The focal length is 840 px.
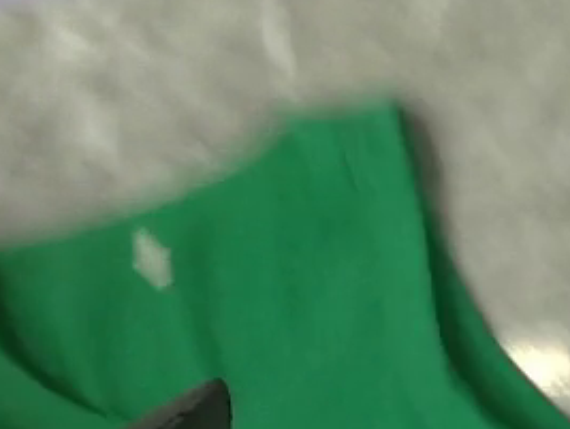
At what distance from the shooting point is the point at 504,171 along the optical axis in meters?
0.33

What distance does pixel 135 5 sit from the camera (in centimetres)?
44.1

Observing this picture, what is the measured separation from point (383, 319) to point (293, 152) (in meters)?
0.09

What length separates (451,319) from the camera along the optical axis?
329 millimetres

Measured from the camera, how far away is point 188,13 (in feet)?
1.39

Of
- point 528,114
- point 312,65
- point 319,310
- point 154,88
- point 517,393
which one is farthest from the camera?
point 154,88

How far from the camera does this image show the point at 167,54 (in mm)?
426

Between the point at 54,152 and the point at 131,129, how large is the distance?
48 mm

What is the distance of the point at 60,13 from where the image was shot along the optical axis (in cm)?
46.5

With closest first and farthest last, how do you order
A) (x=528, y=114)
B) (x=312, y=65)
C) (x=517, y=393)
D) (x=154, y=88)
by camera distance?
(x=517, y=393) → (x=528, y=114) → (x=312, y=65) → (x=154, y=88)

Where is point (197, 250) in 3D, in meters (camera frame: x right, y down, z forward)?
(-0.039, 0.017, 0.395)

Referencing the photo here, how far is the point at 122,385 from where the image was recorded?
15.90 inches

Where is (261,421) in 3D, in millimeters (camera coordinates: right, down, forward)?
(-10, 89, 362)

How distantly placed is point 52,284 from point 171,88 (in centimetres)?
11.2

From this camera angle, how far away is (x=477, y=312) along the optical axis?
0.32 metres

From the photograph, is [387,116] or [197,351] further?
[197,351]

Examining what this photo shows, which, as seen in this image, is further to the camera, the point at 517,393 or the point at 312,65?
the point at 312,65

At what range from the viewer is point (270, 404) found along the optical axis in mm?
361

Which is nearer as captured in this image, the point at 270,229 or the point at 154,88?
the point at 270,229

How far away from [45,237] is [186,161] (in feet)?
0.29

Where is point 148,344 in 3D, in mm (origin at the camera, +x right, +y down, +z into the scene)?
(-62, 61, 401)

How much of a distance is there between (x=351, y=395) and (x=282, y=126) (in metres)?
0.12

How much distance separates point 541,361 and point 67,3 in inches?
11.99
